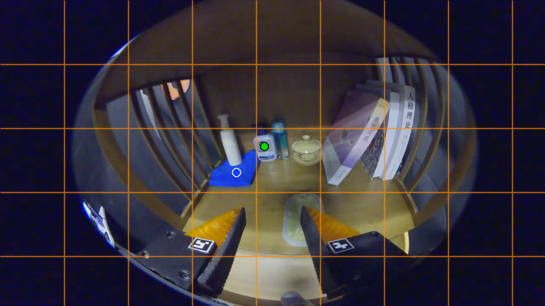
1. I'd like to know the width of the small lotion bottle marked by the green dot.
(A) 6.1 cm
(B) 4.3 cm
A
